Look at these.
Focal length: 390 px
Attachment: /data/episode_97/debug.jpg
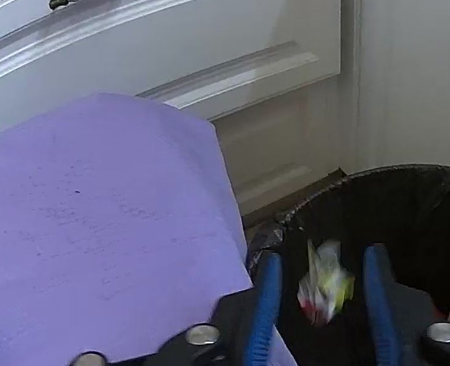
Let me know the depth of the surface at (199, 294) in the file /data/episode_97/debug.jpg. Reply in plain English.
Approximately 16.7 cm.
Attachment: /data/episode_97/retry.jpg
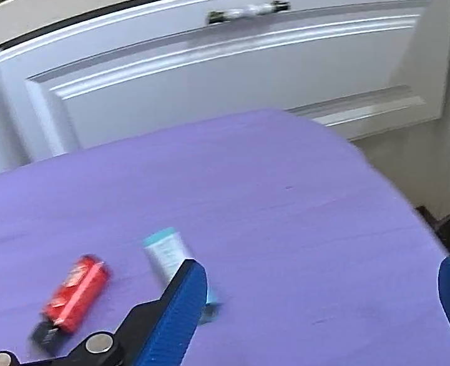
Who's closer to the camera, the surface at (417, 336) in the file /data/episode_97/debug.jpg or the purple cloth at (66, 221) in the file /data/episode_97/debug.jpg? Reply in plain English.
The nearer one is the surface at (417, 336) in the file /data/episode_97/debug.jpg.
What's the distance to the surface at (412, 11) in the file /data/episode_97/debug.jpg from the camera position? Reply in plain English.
Approximately 47.4 cm.
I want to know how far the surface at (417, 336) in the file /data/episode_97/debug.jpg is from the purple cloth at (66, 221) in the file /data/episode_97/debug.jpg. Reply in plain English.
Around 20.4 cm, point to point.
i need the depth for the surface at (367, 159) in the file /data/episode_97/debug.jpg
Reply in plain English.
Roughly 76.9 cm from the viewpoint.
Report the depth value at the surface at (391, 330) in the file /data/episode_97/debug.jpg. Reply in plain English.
It's 7.7 cm away.
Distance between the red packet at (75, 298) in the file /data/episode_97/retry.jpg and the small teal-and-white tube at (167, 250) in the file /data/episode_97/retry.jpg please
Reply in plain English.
Somewhere around 7.1 cm.
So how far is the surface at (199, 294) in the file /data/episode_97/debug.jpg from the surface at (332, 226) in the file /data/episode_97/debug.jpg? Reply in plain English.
roughly 17.7 cm
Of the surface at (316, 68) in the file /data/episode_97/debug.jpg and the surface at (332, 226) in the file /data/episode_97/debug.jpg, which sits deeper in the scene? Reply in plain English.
The surface at (316, 68) in the file /data/episode_97/debug.jpg is farther.
